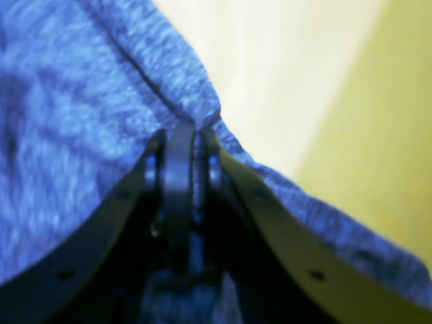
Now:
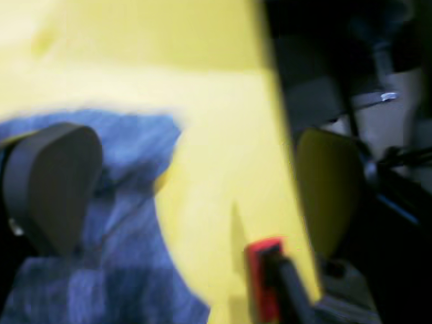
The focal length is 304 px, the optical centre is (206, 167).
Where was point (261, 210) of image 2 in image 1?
out of view
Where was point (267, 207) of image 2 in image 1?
out of view
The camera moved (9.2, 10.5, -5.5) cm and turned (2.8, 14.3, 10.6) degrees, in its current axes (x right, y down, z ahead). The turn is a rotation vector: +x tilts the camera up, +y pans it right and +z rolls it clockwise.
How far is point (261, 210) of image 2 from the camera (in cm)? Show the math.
In image 1: out of view, so can't triangulate
Depth: about 22.2 cm
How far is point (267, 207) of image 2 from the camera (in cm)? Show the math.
In image 1: out of view, so can't triangulate
Depth: about 22.5 cm
